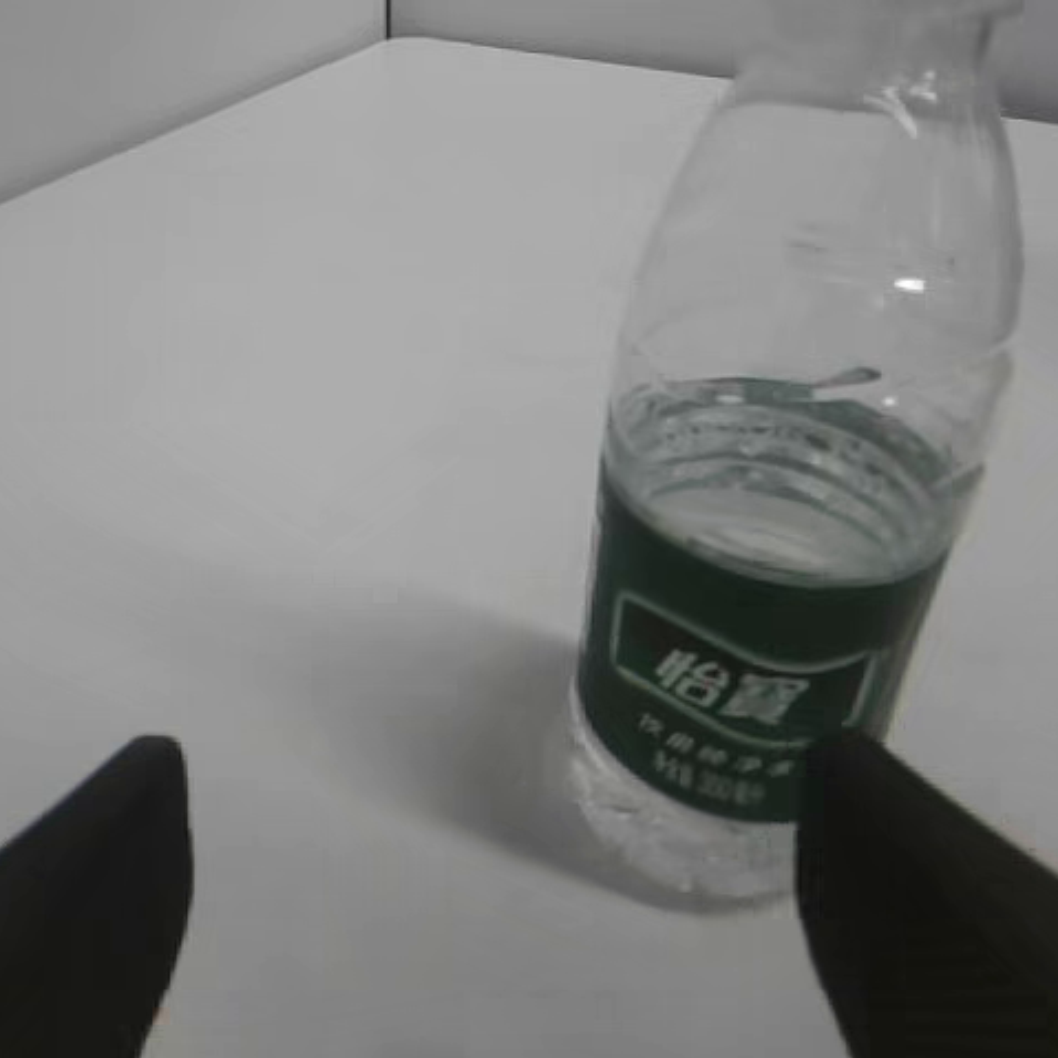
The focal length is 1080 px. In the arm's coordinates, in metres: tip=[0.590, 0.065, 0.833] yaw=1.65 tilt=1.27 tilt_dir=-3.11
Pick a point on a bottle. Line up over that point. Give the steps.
Bottle: pixel (763, 506)
Where the gripper would land: below the picture
Gap right in the picture ≈ 0.044 m
Gap up in the picture ≈ 0.064 m
Picture right, in the arm's axes = (cos(yaw), sin(yaw)) = (cos(1.65), sin(1.65)) = (-0.079, 0.997)
Picture up, in the arm's axes = (-sin(yaw), cos(yaw)) = (-0.997, -0.079)
Move = gap right × picture right + gap up × picture up = 0.044 × (-0.079, 0.997) + 0.064 × (-0.997, -0.079) = (-0.067, 0.039) m
Goal = tip + move = (0.590, 0.065) + (-0.067, 0.039) = (0.523, 0.104) m
Length of the move = √((-0.067)² + 0.039²) = 0.078 m
Lined up to begin with (within 0.02 m)? 0.078 ≥ 0.02, so no
